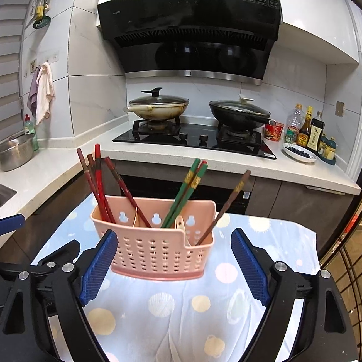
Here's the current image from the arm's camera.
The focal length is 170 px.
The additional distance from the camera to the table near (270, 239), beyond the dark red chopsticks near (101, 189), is 5.0 inches.
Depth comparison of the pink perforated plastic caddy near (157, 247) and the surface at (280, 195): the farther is the surface at (280, 195).
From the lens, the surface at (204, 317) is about 8.8 inches away.
